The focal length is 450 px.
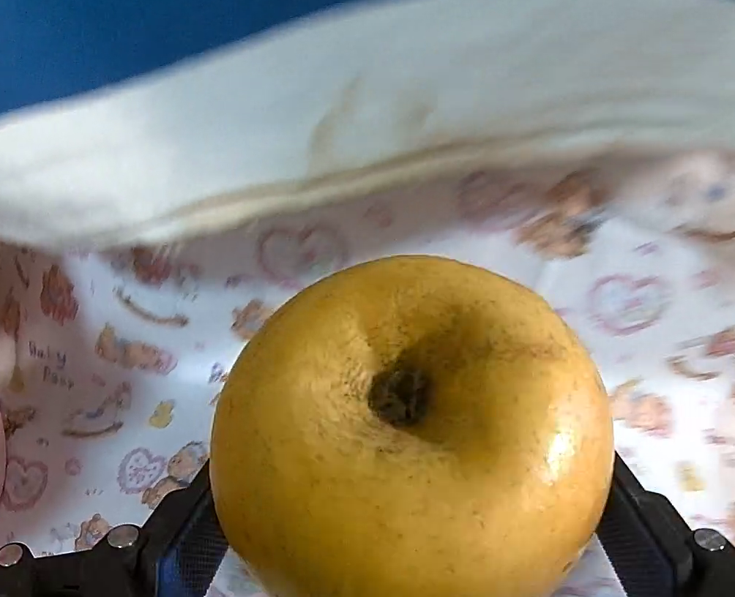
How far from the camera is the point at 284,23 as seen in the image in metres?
0.080

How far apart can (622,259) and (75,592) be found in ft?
0.614

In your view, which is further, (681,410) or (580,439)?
(681,410)

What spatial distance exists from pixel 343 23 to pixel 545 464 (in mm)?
92

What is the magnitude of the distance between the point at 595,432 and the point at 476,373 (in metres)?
0.026

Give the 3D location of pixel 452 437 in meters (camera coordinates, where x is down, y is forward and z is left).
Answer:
(0.023, 0.070, -0.014)

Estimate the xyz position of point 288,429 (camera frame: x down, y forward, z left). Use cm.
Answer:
(2.1, 7.1, 1.3)

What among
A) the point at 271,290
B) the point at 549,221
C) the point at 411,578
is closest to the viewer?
the point at 411,578

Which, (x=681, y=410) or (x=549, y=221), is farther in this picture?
(x=681, y=410)

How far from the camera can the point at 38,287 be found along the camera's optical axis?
0.194m

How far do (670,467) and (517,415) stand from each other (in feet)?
0.526

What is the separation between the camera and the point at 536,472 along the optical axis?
0.211ft

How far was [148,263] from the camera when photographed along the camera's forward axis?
171mm

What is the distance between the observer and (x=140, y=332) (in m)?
0.194

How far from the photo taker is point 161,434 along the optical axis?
0.586ft

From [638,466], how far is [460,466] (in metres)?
0.154

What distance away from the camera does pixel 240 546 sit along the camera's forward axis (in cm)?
7.3

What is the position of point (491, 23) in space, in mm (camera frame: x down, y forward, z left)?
(-58, 78, -24)

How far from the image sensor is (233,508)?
0.240 ft

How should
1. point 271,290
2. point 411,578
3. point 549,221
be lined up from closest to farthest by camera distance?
point 411,578 → point 549,221 → point 271,290

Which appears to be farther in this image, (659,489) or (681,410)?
(681,410)

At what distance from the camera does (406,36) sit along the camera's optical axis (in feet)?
0.271

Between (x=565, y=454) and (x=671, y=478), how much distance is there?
150 millimetres
